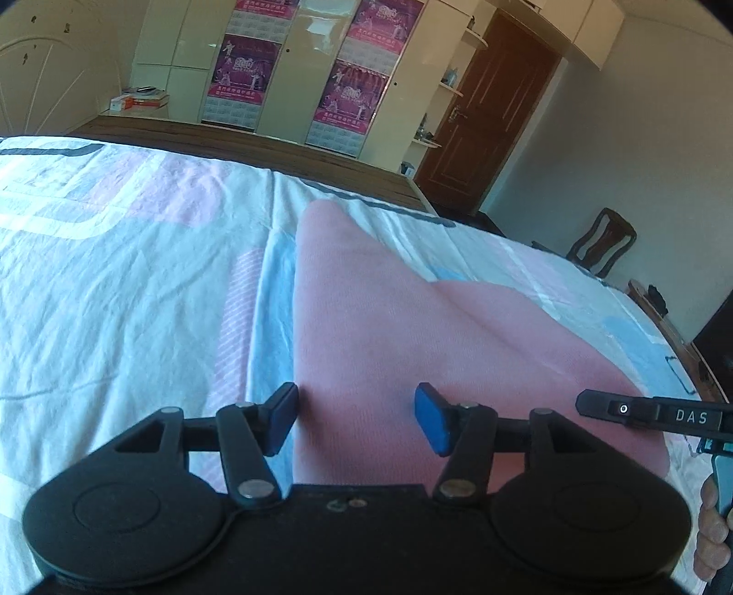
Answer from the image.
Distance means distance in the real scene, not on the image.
The estimated distance from the spot at pixel <439, 53> to the spot at pixel <456, 66> is 0.45 meters.
Looking through the camera, the spot at pixel <98, 227> is about 0.24 meters away.
As far as I can tell, the spot at pixel <595, 192> is 2.11 meters from the camera.
In terms of distance to the camera, between the spot at pixel <456, 66> and the spot at pixel <237, 32> the larger belongs to the spot at pixel <456, 66>.
